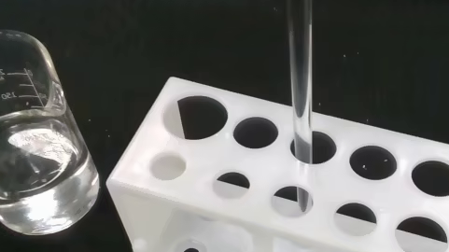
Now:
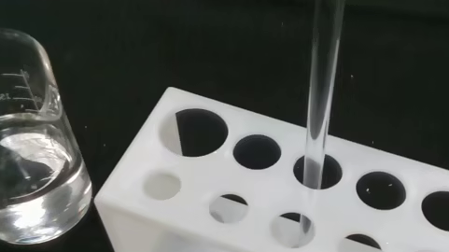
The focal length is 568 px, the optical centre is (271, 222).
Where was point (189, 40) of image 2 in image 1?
[184, 33]
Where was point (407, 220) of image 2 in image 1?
[398, 188]
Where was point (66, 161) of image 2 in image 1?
[73, 154]
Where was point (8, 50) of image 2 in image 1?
[14, 50]
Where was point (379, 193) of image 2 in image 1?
[374, 168]
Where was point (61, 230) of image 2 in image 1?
[72, 219]
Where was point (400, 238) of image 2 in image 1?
[393, 204]
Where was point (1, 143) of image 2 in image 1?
[10, 139]
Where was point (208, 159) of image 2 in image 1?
[210, 141]
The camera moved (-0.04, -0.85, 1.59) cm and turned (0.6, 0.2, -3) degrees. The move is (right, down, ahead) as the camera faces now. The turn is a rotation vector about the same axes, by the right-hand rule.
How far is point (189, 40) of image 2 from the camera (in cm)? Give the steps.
In image 1: (184, 33)
Lens distortion: small
Corrected for the turn = (184, 33) rotated by (-0.6, -0.2, 3) degrees = (192, 35)
Shift in y = 35 - 40 = -5 px, too small to triangulate
Depth by eye ≈ 42.4 cm
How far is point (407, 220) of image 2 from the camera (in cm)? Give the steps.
In image 1: (398, 188)
Lens distortion: small
Corrected for the turn = (398, 188) rotated by (-0.6, -0.2, 3) degrees = (397, 201)
Shift in y = 201 - 220 = -19 px
Pixels from centre = 201 - 222 = -21 px
Depth = (focal length · move down - pixels from centre · move ahead) / shift = (568 · (-0.85) - (-21) · 1.59) / (-19) = (-482.8 - (-33.39)) / (-19) = -449.41 / (-19) = 23.7 cm
